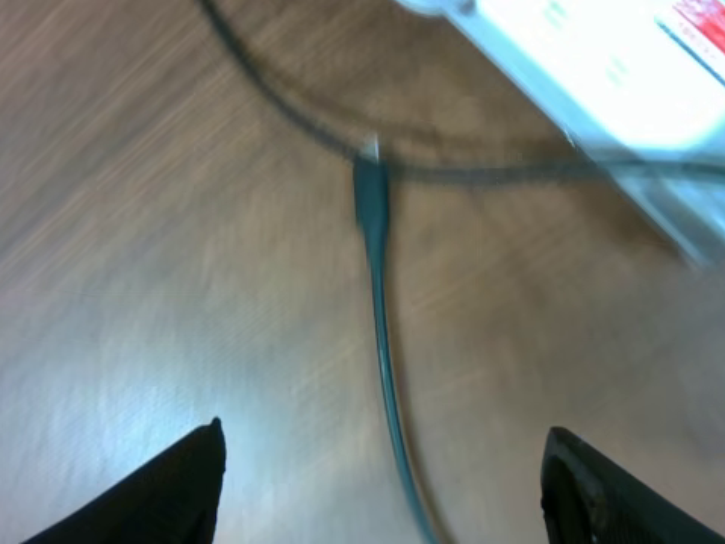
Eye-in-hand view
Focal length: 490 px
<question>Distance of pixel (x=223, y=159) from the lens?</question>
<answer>7.2 in</answer>
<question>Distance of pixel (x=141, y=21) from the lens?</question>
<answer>7.7 in</answer>
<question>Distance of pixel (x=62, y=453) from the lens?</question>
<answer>7.7 in</answer>
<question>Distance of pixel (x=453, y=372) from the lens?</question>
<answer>6.3 in</answer>
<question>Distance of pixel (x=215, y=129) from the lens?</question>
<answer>7.3 in</answer>
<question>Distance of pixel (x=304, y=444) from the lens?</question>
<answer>6.7 in</answer>
